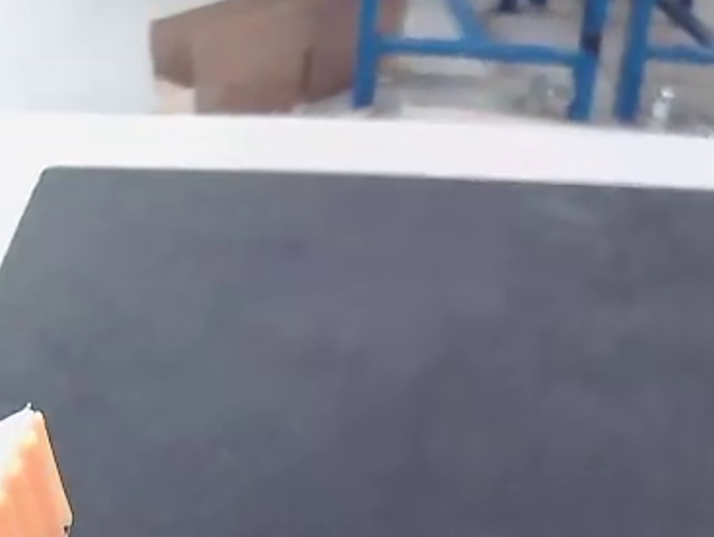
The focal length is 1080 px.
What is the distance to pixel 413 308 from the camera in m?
0.75

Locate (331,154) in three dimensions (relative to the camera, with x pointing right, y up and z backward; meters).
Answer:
(-0.024, 0.105, -0.996)

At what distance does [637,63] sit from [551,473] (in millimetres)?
2925

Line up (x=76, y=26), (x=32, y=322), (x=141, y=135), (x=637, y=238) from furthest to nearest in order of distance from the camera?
(x=76, y=26), (x=141, y=135), (x=637, y=238), (x=32, y=322)

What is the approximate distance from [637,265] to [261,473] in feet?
1.28

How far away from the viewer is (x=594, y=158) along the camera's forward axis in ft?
3.37

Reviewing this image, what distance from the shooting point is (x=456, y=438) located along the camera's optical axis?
2.053 ft

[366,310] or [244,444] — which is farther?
[366,310]

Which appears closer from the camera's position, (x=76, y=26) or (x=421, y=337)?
(x=421, y=337)

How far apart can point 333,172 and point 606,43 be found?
3.14 meters

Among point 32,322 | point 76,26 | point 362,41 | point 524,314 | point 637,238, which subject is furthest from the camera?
point 76,26

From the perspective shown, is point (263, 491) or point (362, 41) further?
point (362, 41)

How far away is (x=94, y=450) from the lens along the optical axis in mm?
592

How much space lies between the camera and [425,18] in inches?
152.55

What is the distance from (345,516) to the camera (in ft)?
1.83

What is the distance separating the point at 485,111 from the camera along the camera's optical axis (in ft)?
11.02

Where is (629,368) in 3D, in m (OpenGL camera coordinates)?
(0.182, -0.067, -0.702)

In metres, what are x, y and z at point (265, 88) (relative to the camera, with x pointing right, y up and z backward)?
(-0.278, 0.533, -3.152)

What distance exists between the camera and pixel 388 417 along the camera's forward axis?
0.64m

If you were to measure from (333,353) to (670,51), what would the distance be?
115.67 inches

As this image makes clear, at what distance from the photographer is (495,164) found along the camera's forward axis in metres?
1.00

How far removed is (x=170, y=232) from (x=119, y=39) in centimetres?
320.4

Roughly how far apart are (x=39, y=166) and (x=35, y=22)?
10.954ft
